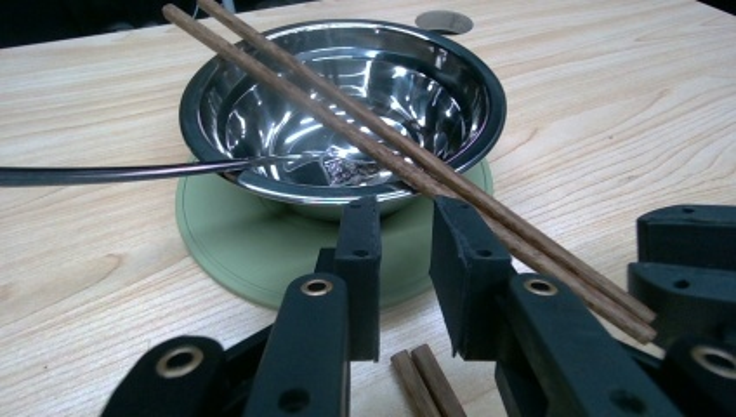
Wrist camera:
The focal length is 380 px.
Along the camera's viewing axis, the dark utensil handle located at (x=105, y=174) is 0.091 meters out.
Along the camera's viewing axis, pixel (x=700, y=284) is 0.084 meters out.
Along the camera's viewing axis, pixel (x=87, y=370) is 0.135 meters out.
